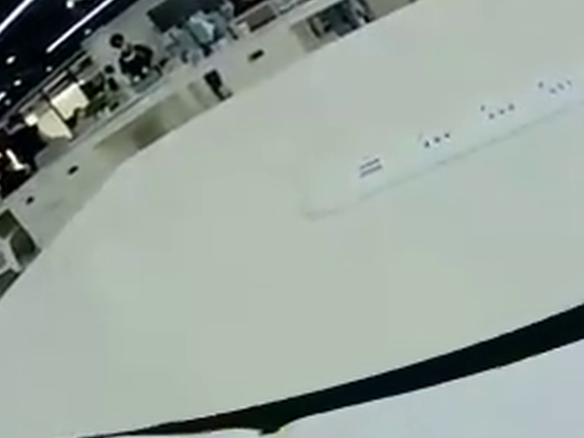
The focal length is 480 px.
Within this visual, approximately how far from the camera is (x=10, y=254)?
2.551 metres

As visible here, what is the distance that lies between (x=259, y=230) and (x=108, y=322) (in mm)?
118

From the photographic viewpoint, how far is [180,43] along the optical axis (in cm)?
522.0

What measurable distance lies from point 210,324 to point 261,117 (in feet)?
1.302

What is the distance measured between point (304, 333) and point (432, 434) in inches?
3.32

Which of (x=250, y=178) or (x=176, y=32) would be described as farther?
(x=176, y=32)

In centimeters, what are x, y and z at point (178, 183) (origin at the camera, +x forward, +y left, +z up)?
(52.2, 12.5, 4.1)

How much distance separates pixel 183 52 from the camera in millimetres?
5260

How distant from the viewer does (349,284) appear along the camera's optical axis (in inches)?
7.91

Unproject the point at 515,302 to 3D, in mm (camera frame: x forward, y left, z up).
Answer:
(145, -76, -24)

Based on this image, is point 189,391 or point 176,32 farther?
point 176,32

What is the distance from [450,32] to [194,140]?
40.9cm

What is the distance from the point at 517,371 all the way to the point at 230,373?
0.117 m

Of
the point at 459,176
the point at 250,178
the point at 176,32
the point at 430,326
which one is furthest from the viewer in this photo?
the point at 176,32

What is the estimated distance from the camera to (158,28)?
17.073 feet

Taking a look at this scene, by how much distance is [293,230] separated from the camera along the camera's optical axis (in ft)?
0.895

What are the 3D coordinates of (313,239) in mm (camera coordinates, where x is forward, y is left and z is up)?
(250, -11, -10)

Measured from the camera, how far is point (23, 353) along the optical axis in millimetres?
324

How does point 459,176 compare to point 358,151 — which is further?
point 358,151

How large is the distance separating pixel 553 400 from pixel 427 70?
13.83 inches

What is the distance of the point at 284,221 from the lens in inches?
11.36

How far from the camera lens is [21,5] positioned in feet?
13.691

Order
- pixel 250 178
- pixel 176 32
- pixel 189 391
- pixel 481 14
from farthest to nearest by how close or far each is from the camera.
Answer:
1. pixel 176 32
2. pixel 481 14
3. pixel 250 178
4. pixel 189 391
